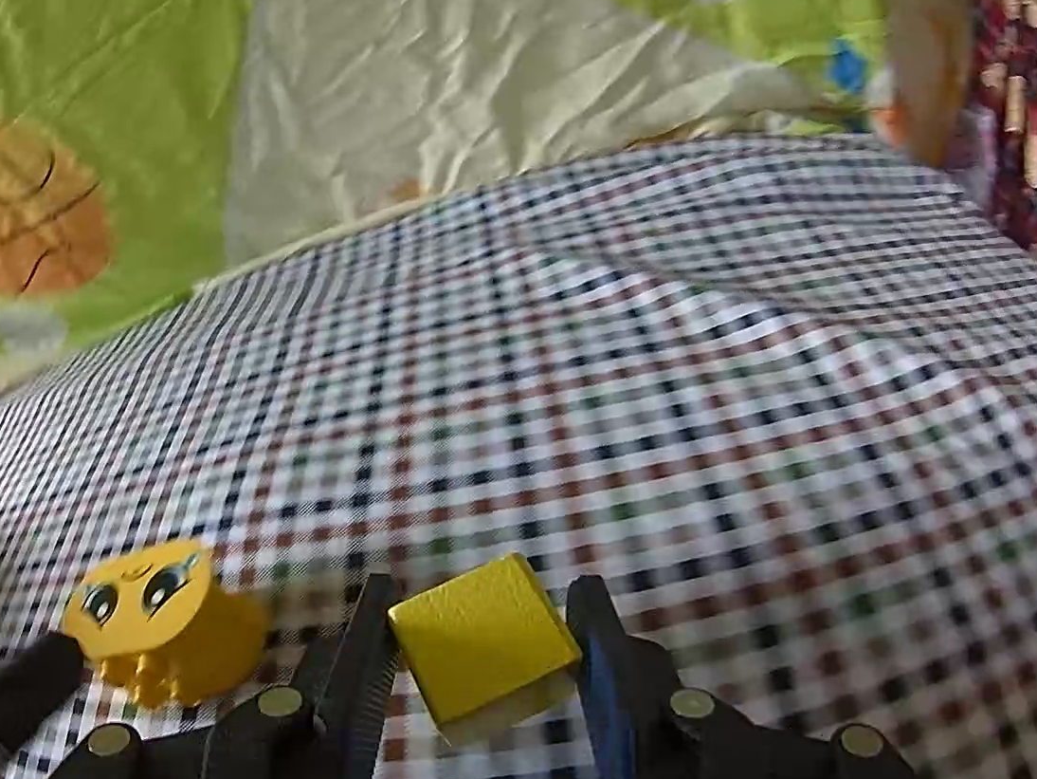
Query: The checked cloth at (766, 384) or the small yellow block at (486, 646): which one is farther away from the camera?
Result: It would be the checked cloth.
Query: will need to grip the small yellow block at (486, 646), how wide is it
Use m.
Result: It measures about 0.03 metres.
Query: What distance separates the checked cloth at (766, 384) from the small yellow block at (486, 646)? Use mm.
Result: Estimated: 141 millimetres.
